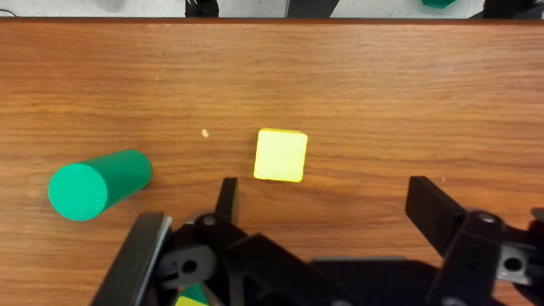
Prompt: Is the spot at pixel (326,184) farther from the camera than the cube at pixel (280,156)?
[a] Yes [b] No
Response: a

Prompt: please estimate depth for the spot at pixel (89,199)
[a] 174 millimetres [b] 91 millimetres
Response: a

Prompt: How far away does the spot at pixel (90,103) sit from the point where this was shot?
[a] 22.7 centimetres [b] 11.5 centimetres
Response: a

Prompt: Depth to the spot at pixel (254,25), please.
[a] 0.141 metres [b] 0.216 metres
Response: b

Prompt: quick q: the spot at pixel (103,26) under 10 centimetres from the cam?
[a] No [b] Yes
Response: a

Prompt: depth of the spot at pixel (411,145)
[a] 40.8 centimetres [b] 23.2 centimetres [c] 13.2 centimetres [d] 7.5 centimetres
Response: b

